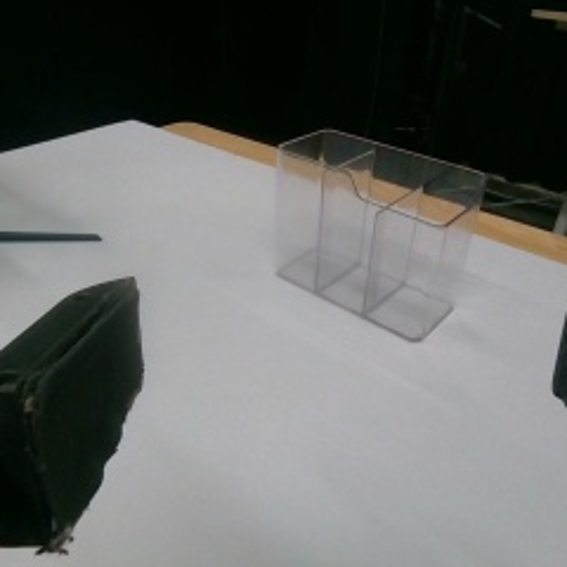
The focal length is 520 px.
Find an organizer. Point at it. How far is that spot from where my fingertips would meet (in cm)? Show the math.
Where the fingertips would meet: pixel (337, 313), depth ≈ 11.2 cm
Organizer: pixel (357, 265), depth ≈ 34.0 cm
Forward = object depth − fingertip depth = 34.0 − 11.2 = 22.8 cm
Right of the fingertips ≈ 3.2 cm
Down from the fingertips ≈ -1.8 cm
Straight-line distance = √(forward² + right² + down²) = √(22.8² + 3.2² + (-1.8)²) = 23.1 cm
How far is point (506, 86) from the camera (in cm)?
200.3
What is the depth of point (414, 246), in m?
0.30
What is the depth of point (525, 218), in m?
1.93
